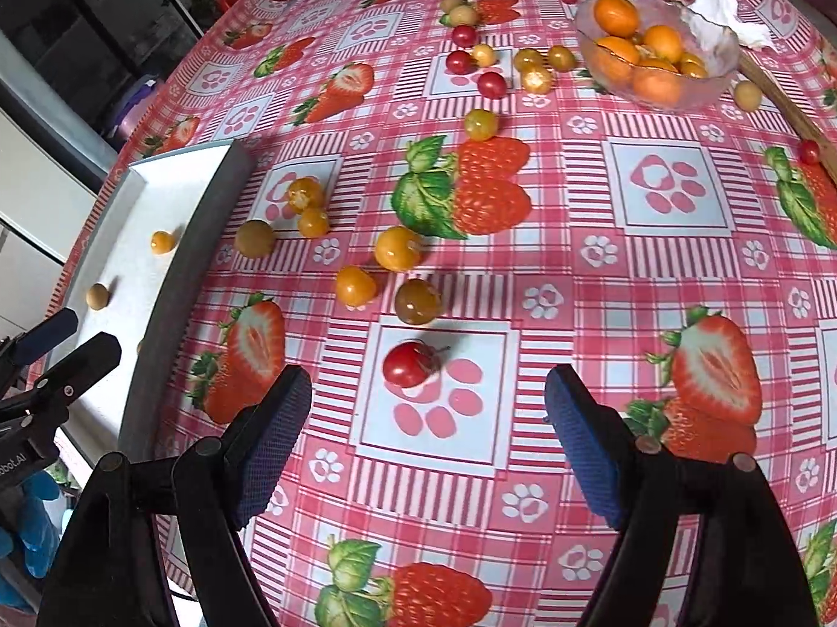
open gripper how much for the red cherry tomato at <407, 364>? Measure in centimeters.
2.7 centimeters.
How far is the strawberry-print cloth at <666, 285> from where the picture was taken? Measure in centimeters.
15.7 centimeters.
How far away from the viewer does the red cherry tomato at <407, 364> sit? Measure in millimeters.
157 millimeters.
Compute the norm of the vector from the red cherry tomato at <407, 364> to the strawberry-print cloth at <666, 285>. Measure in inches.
5.2 inches.
